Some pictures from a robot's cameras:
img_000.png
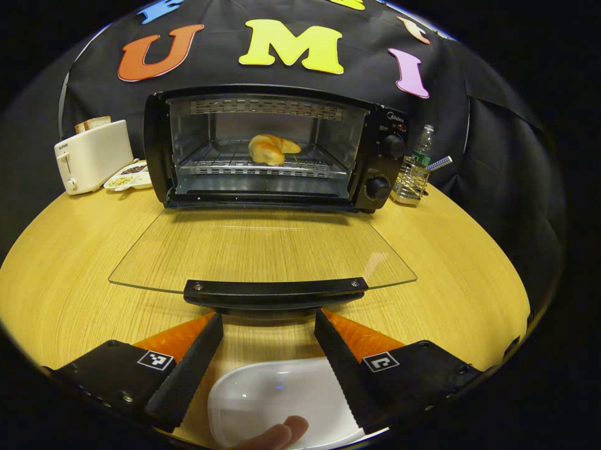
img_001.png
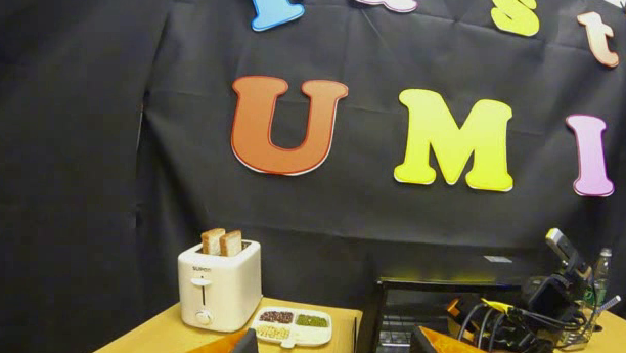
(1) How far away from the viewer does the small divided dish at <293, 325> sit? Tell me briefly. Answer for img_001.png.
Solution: 527 millimeters, roughly.
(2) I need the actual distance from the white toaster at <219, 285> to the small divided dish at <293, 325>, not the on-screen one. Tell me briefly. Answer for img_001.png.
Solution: Approximately 160 millimeters.
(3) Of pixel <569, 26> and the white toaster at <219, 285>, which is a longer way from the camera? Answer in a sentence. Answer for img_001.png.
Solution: Pixel <569, 26> is further.
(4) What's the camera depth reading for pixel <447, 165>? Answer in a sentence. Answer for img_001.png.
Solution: That's 759 millimeters.
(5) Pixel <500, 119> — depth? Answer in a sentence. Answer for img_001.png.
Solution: It's 755 millimeters away.
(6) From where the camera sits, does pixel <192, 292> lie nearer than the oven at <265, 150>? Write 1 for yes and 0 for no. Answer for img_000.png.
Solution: 1
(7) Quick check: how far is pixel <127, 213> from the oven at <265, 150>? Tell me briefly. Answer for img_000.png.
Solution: Best guess: 240 millimeters.
